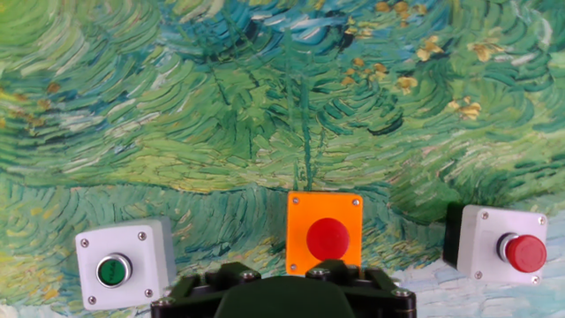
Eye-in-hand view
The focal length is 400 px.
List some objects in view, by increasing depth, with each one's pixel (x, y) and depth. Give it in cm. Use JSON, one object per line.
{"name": "orange box with red button", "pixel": [321, 226], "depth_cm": 36.5}
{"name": "white box with green button", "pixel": [130, 263], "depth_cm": 36.5}
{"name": "white box with red button", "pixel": [485, 244], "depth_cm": 38.9}

